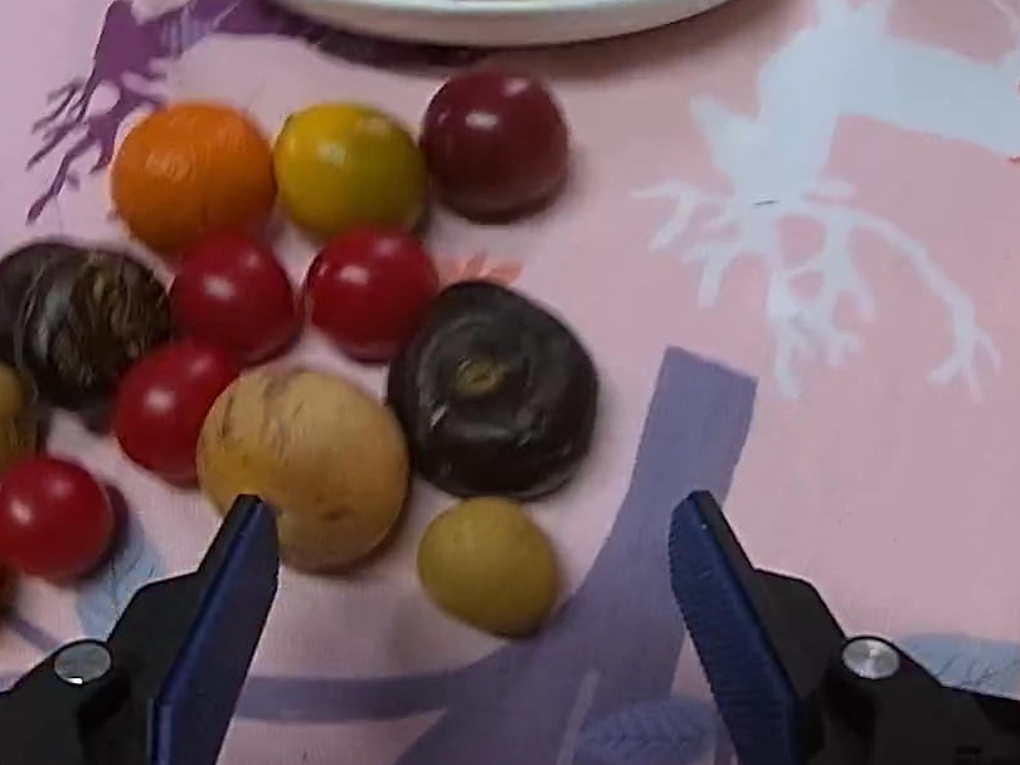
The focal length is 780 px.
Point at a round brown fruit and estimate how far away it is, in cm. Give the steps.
Location: (302, 442)
Opposite edges: (220, 396), (392, 527)
Apparent size = √((392 − 220)² + (527 − 396)²) = 216 px
Real size ≈ 4.1 cm
Distance from the camera = focal length × real size ÷ apparent size = 780 × 4.1 ÷ 216 = 14.8 cm
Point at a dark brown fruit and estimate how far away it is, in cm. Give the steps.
Location: (491, 390)
Opposite edges: (408, 343), (582, 458)
Apparent size = √((582 − 408)² + (458 − 343)²) = 209 px
Real size ≈ 4.5 cm
Distance from the camera = focal length × real size ÷ apparent size = 780 × 4.5 ÷ 209 = 16.8 cm
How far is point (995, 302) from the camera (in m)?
0.177
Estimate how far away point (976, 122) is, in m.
0.218
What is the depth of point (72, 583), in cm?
15.6
